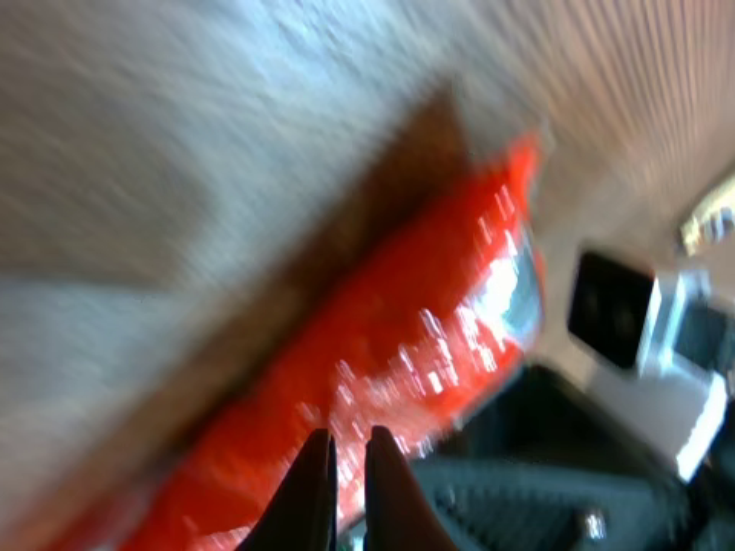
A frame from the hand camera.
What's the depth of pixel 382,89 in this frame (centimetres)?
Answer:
7.7 cm
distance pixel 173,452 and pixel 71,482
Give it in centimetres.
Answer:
2.8 cm
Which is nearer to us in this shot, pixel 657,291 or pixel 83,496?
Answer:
pixel 83,496
